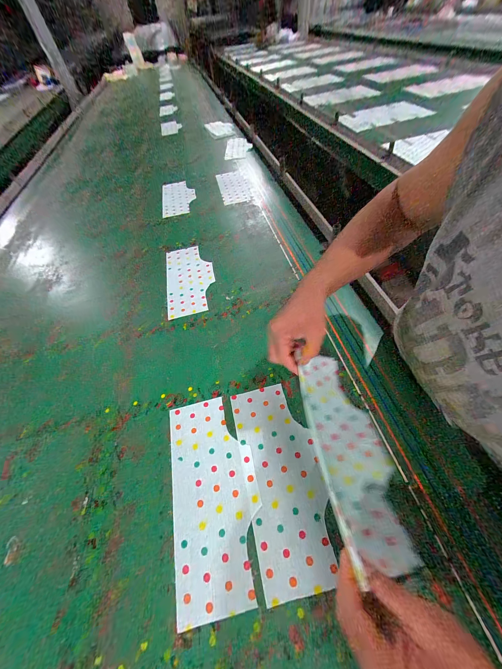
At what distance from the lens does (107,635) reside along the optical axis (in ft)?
1.004

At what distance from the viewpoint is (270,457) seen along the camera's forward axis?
15.80 inches

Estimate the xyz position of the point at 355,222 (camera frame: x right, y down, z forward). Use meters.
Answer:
(0.179, -0.191, 0.404)

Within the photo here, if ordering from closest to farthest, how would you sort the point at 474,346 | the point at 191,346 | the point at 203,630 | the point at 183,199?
the point at 474,346 → the point at 203,630 → the point at 191,346 → the point at 183,199

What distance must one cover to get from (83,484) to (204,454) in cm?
21.6

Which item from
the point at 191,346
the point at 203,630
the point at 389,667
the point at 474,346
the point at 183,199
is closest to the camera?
the point at 389,667

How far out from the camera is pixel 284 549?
0.334 m

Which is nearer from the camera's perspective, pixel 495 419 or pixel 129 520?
pixel 495 419

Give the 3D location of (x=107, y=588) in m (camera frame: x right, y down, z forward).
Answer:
(-0.203, 0.360, 0.334)

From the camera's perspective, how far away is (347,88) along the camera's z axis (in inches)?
75.44

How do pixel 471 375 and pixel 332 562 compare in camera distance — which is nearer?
pixel 471 375

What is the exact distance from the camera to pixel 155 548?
36.8cm

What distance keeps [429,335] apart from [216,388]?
371mm

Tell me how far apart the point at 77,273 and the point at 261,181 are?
83.2 cm

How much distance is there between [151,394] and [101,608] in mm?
304

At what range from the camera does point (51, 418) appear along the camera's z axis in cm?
48.3

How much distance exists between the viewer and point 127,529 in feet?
1.249

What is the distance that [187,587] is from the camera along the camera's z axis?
12.64 inches

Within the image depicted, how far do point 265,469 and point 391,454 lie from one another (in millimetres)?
204

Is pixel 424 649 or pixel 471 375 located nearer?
pixel 424 649

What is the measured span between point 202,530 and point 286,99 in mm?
2829

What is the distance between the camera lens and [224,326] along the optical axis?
0.575m

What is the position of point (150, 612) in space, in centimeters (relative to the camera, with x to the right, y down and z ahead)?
(-13.4, 37.2, 31.6)
